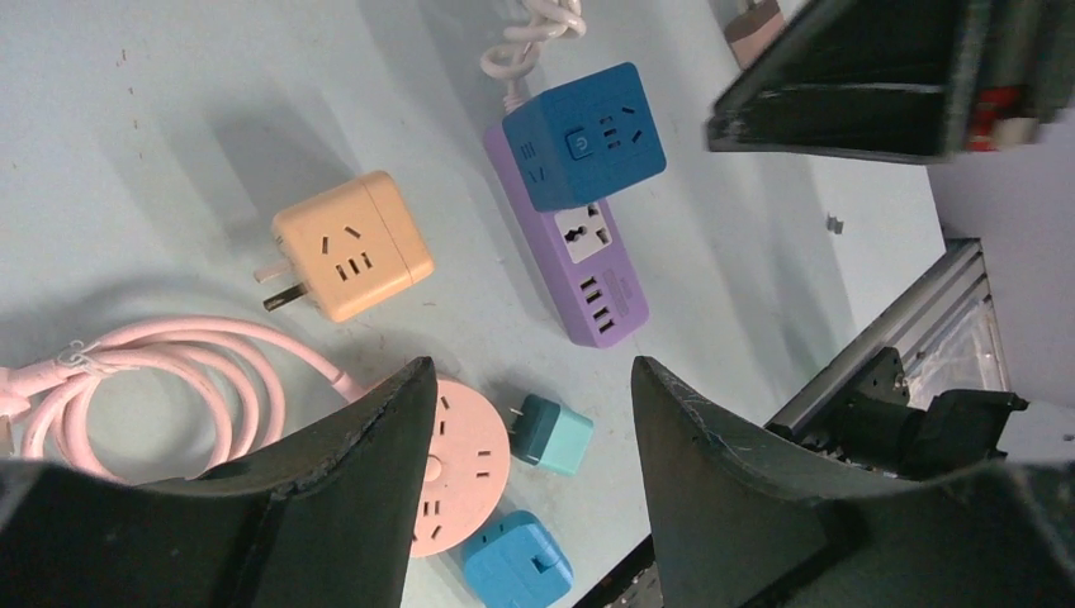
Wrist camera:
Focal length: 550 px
(1) What gripper opening do I need for the blue cube socket located at (x=579, y=132)? Report lengths in millimeters.
Solution: A grasp on the blue cube socket located at (x=579, y=132) requires a jaw opening of about 76 mm.
(2) I'd like the distance from the camera to the blue plug located at (x=516, y=569). Report lengths in millimeters.
Solution: The distance from the camera to the blue plug located at (x=516, y=569) comes out to 338 mm.
(3) What is the distance between the blue cube socket located at (x=579, y=132) and the blue plug located at (x=516, y=569), measured point to point? Report lengths in millimeters.
Solution: A string stretched from the blue cube socket located at (x=579, y=132) to the blue plug located at (x=516, y=569) would measure 262 mm.
